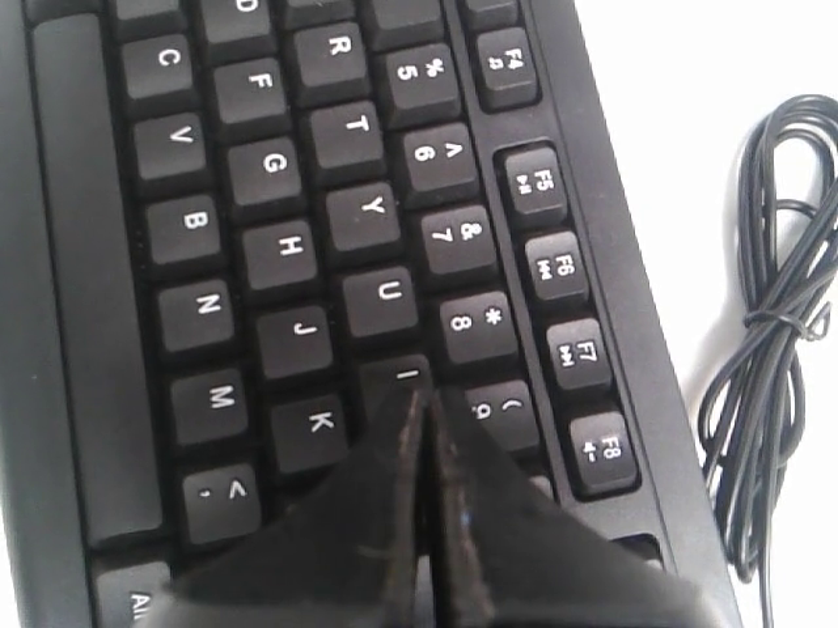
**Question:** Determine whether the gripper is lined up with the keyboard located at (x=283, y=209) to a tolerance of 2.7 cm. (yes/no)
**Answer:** no

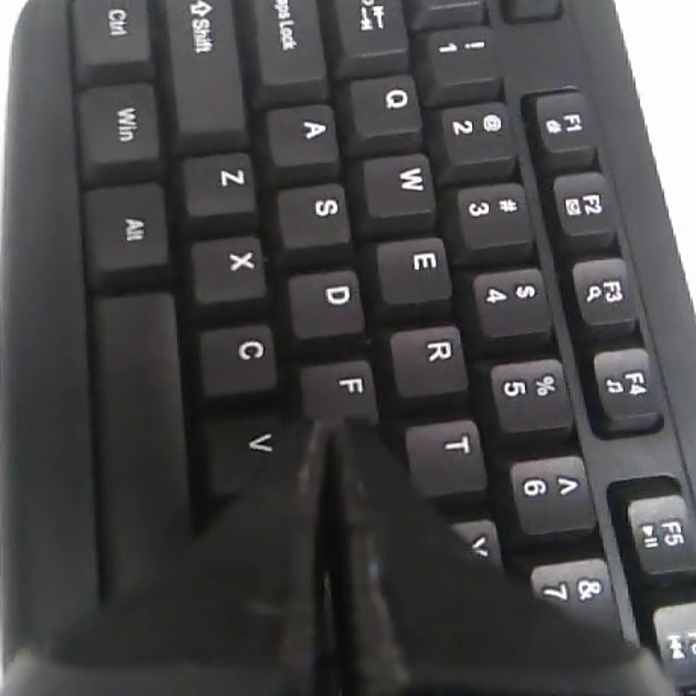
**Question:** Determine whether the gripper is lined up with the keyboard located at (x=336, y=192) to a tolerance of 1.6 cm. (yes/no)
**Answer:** no

